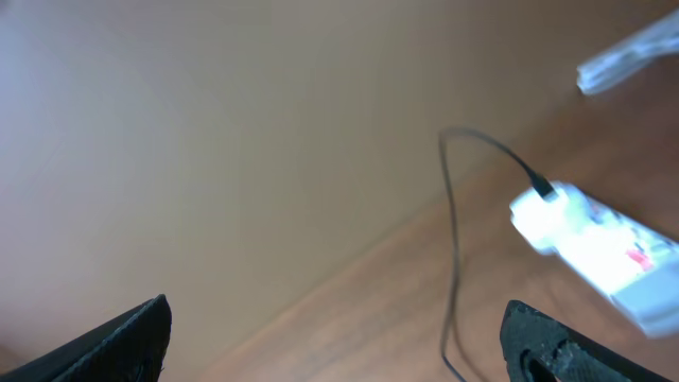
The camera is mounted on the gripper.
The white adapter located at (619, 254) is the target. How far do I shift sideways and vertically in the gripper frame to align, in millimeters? Right 242 mm, down 100 mm.
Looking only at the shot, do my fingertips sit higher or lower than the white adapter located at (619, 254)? Lower.
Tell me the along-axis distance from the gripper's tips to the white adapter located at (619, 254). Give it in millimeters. 173 mm.
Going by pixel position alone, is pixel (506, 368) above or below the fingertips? Below.
